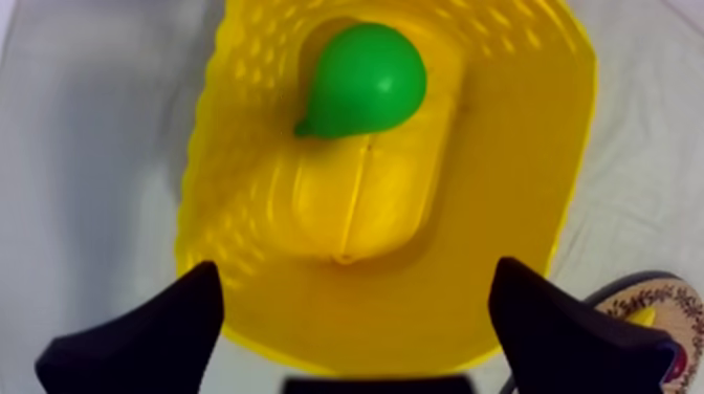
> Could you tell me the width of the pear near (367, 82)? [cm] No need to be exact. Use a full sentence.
The real-world width of the pear near (367, 82) is close to 6 cm.
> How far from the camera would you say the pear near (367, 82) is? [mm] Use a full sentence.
The pear near (367, 82) appears at a camera distance of 210 mm.
